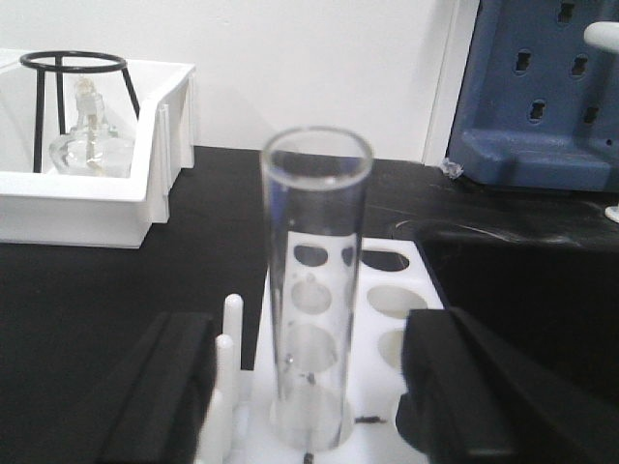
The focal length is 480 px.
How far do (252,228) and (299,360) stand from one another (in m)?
0.319

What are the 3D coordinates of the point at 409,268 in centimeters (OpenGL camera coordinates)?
(4.3, -2.1, -20.9)

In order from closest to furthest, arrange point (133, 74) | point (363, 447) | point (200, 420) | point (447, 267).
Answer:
point (200, 420), point (363, 447), point (447, 267), point (133, 74)

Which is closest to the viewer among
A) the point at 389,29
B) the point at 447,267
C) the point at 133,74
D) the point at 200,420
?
the point at 200,420

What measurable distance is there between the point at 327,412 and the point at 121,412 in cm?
6.6

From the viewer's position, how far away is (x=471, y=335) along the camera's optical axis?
9.7cm

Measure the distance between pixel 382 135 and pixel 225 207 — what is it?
0.836 feet

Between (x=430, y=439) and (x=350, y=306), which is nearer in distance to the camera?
(x=430, y=439)

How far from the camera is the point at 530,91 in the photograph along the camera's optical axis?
57.2 cm

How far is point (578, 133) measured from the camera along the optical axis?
594mm

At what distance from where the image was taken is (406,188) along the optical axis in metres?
0.547

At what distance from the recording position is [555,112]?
583mm

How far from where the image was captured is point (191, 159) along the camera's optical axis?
0.534 metres

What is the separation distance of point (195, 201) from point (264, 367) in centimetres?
34.4

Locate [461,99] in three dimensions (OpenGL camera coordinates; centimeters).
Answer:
(18.3, 14.5, -58.4)

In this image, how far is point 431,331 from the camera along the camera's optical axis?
3.89 inches

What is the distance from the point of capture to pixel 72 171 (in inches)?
16.89

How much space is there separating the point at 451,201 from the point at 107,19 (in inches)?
17.23

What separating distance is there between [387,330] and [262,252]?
23.4 cm

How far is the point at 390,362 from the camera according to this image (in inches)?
6.15

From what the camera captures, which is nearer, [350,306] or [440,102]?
[350,306]

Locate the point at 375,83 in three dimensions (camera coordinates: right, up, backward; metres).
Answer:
(0.081, 0.167, -0.593)
